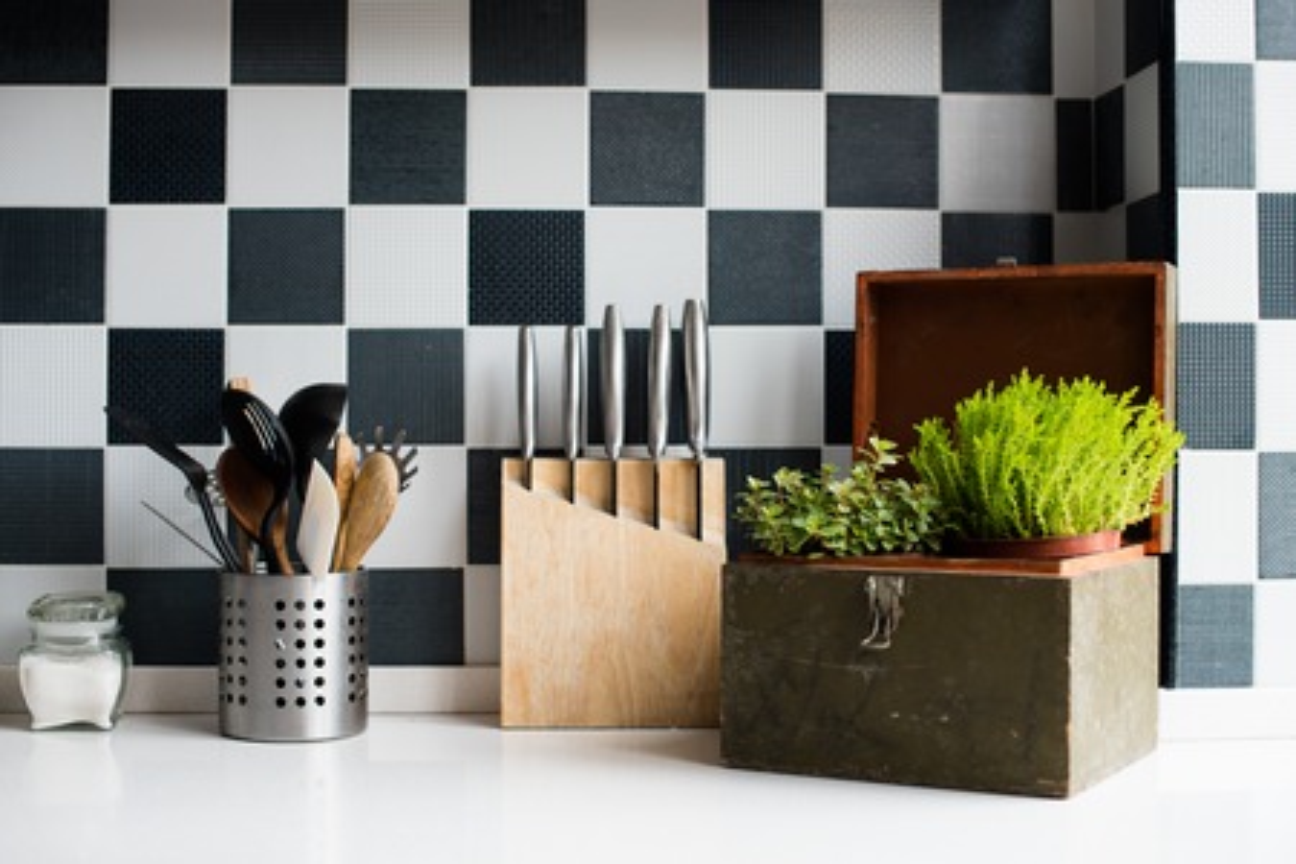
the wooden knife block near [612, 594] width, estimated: 0.19 metres
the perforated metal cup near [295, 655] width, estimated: 0.12 metres
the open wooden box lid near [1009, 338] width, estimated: 0.28 metres
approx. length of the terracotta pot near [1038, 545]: 0.13 metres
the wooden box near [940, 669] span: 0.33 metres
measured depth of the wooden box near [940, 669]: 1.70 metres
